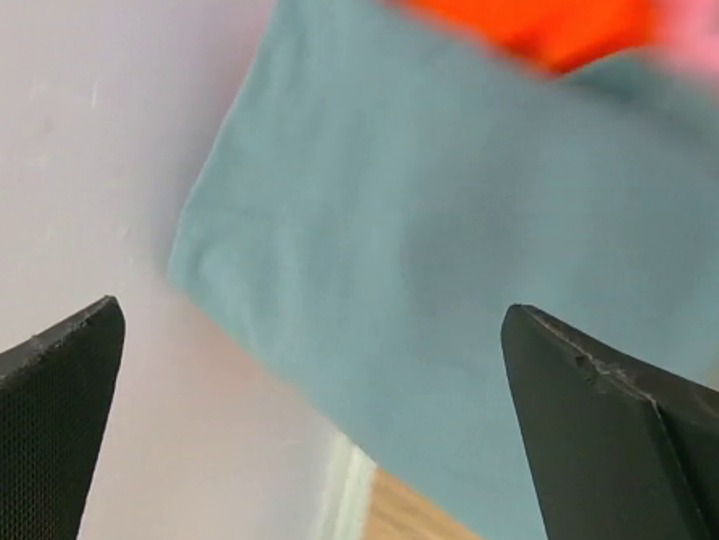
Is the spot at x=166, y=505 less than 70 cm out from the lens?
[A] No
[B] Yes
B
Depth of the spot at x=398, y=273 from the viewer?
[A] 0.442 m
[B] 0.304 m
B
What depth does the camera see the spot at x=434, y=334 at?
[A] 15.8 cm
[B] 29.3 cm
B
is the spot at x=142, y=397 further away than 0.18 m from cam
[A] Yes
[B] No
A
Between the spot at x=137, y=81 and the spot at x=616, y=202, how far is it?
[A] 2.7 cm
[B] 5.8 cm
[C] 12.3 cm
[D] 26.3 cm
D
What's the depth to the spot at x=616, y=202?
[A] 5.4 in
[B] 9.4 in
B
